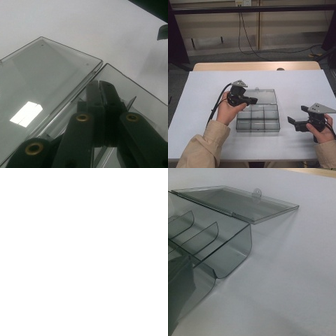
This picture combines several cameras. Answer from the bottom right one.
[INFO] Euclidean pixel [298, 214]–the dividers located at [178, 235]: 19 centimetres
[INFO] the dividers located at [178, 235] z-depth: 25 centimetres
[INFO] depth of pixel [232, 196]: 33 centimetres
[INFO] distance camera to pixel [213, 237]: 23 centimetres
[INFO] sensor-to-pixel [184, 322] distance: 15 centimetres
